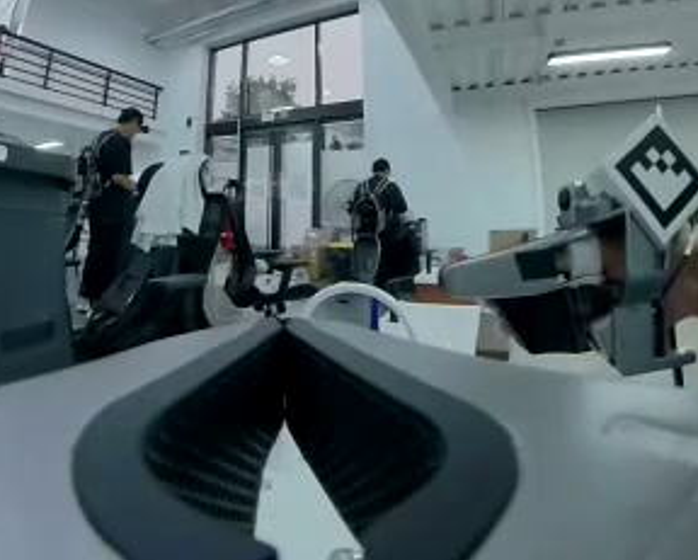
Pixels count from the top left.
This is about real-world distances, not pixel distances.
<question>how far apart the point at (x=134, y=219) and the point at (x=522, y=141)</question>
<answer>4.58 meters.</answer>
<question>Say how much deeper the point at (x=587, y=35) sits than the point at (x=611, y=168).</question>
<answer>2.34 meters.</answer>
<question>What is the distance between the camera and the point at (x=122, y=313)?</question>
<answer>1.11 meters.</answer>
<question>distance from camera to the point at (x=604, y=301)?</question>
<answer>0.24 meters.</answer>
<question>Which sits in front relative to the camera, the point at (x=134, y=219) or the point at (x=522, y=141)?</question>
<answer>The point at (x=134, y=219).</answer>
